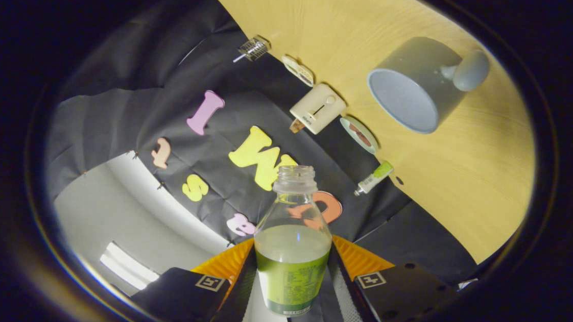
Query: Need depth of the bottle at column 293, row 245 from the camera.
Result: approx. 9.2cm
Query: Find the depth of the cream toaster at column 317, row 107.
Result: approx. 48.6cm
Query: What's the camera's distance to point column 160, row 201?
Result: approx. 118.5cm
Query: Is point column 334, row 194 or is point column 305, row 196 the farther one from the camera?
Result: point column 334, row 194
